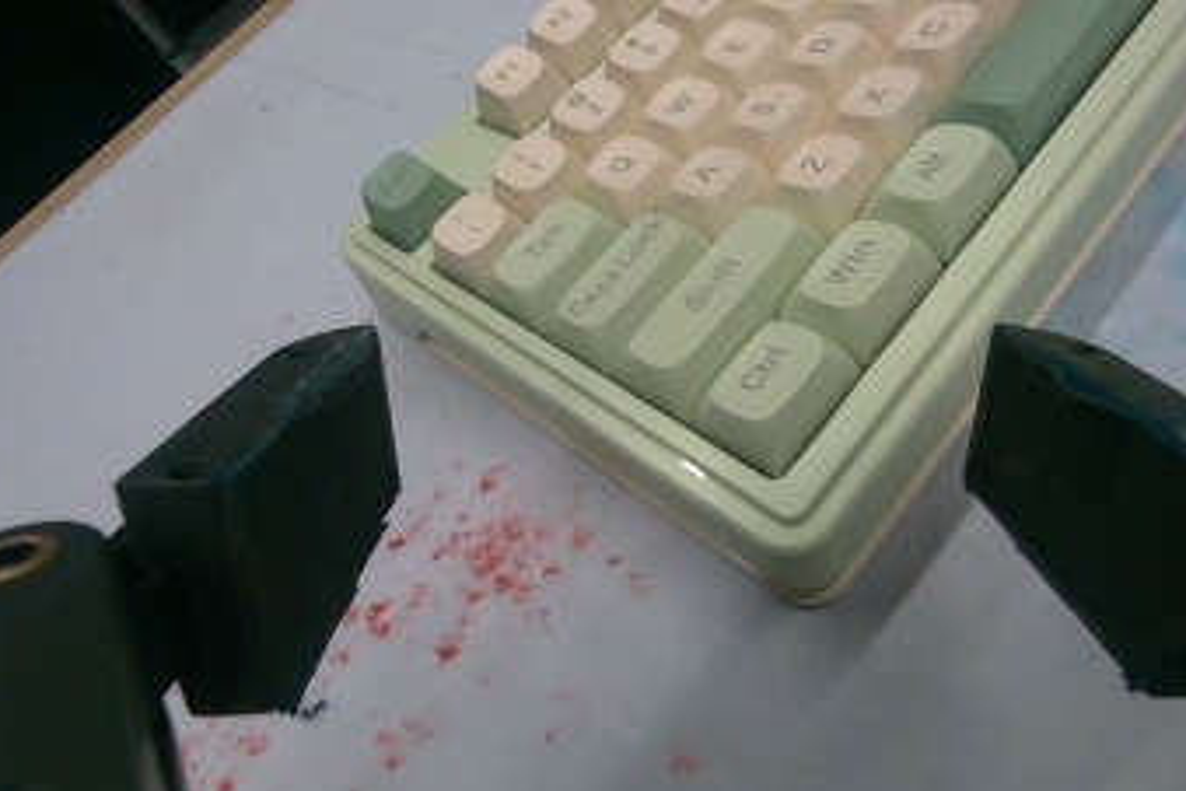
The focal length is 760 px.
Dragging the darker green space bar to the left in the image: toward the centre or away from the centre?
toward the centre
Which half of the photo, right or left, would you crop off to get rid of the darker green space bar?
right
